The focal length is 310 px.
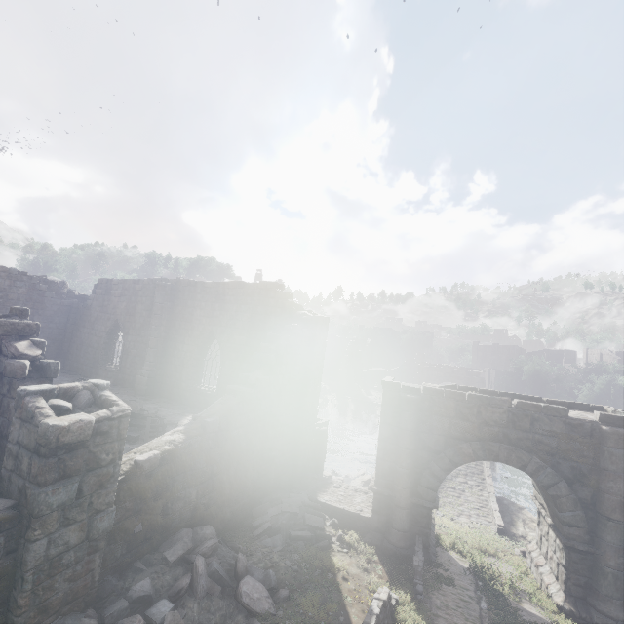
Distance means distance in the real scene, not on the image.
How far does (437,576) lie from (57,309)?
26570mm

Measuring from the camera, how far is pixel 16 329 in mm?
7215

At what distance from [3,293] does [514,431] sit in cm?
2793

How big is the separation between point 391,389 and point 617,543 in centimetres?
707

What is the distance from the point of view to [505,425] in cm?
997

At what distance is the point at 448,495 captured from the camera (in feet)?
60.7

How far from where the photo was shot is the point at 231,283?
658 inches

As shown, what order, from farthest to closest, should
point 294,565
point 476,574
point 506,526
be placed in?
point 506,526
point 476,574
point 294,565

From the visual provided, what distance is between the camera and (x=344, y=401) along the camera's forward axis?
1658 inches

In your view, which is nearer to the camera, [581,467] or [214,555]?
[214,555]

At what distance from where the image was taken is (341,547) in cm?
1017

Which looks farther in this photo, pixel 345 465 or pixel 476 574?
pixel 345 465

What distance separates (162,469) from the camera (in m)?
7.54

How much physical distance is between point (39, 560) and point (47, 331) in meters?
21.9

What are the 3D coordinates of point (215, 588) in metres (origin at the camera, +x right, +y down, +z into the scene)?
(-2.11, 6.07, 6.85)

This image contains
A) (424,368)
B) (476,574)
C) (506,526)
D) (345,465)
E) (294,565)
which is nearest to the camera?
(294,565)

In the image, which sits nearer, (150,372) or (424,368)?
(150,372)

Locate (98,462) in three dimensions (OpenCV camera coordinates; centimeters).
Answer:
(-399, 282, 584)

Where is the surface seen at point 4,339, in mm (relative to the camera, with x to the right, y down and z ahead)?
(-6917, 625, 7016)

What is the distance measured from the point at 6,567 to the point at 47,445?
1.98 metres

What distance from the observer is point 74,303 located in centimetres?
2273

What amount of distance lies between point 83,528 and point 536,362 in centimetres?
4992

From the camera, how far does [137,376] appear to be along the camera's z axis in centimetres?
1800
